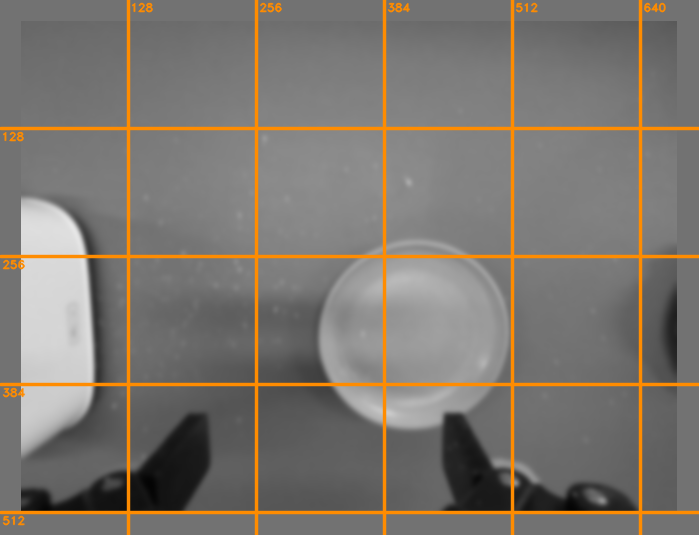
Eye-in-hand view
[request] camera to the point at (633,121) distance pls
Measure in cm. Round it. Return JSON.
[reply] {"answer_cm": 43}
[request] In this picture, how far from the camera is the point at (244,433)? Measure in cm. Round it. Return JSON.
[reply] {"answer_cm": 43}
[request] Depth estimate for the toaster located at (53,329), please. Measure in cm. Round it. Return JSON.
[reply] {"answer_cm": 34}
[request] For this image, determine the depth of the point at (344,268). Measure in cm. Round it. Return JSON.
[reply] {"answer_cm": 42}
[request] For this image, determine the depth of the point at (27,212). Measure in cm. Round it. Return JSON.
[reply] {"answer_cm": 33}
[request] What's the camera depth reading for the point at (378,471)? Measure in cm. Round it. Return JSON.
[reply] {"answer_cm": 45}
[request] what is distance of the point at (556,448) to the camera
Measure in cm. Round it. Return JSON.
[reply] {"answer_cm": 46}
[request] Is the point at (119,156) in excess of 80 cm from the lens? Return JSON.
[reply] {"answer": false}
